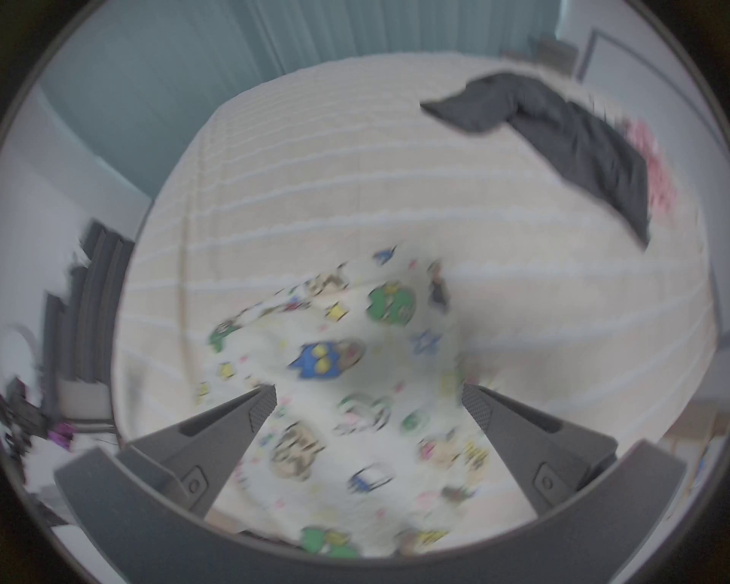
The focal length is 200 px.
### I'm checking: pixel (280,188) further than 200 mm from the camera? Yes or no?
Yes

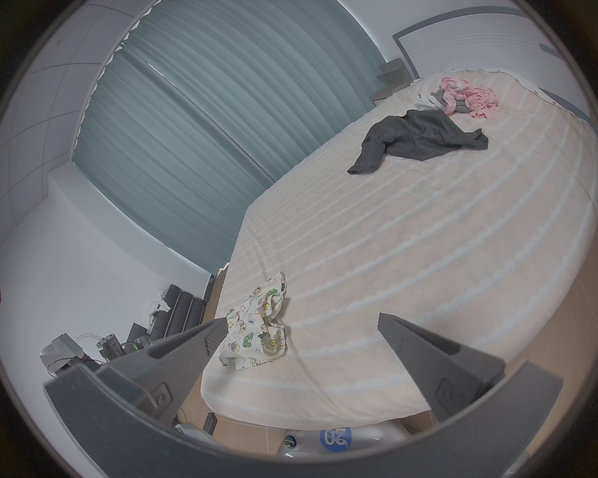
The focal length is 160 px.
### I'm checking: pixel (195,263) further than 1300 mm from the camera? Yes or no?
Yes

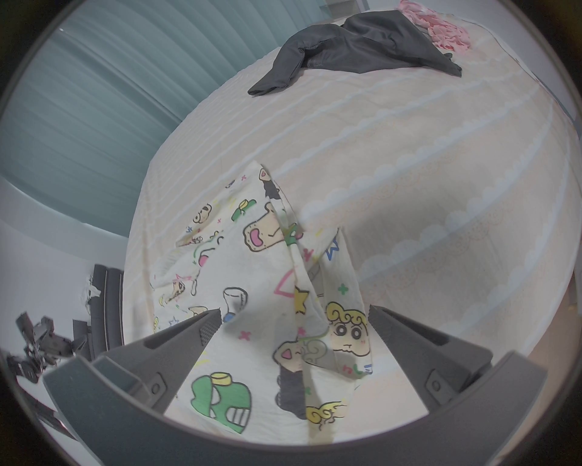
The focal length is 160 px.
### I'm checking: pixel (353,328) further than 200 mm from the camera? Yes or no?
No

